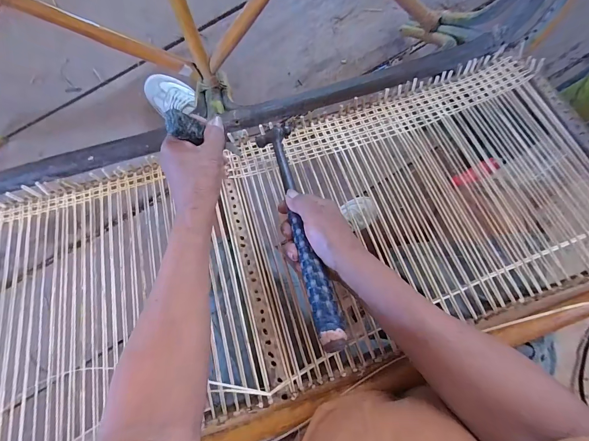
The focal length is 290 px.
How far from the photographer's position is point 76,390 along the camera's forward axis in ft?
1.118

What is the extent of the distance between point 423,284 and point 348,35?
717 mm

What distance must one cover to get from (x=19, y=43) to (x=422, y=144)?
94.3 centimetres

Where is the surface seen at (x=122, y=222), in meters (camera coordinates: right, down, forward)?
(-0.251, 0.004, 0.431)

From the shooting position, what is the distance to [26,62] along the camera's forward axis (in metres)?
0.731

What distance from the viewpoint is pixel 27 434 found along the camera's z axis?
32.3cm

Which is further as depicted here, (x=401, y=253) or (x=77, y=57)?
(x=77, y=57)

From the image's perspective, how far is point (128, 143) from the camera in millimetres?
479

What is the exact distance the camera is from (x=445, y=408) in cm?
26.8

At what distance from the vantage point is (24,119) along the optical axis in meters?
0.755

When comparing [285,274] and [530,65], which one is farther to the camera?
[530,65]

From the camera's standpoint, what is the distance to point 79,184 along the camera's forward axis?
1.492ft

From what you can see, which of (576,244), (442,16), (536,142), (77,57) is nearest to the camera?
(576,244)

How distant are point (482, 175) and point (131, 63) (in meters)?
0.833

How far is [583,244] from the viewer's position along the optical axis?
36.2 centimetres

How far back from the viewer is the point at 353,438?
257mm

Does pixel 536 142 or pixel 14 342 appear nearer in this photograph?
pixel 14 342

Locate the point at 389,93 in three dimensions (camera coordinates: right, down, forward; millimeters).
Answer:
(155, -207, 477)

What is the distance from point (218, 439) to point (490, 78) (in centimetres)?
63.3

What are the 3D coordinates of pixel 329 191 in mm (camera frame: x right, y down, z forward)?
(52, -43, 426)

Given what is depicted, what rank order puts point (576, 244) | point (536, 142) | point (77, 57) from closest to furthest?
point (576, 244) < point (536, 142) < point (77, 57)

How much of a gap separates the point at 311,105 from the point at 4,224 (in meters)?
0.491

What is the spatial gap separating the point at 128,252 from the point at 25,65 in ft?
2.238
